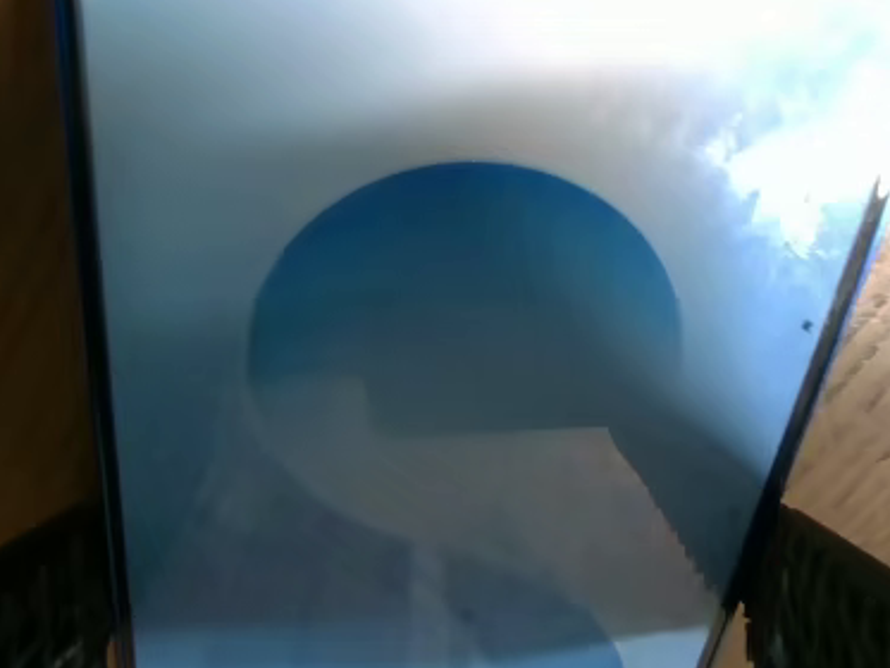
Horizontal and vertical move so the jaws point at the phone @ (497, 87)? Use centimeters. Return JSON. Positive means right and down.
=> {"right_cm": 0.6, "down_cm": -5.5}
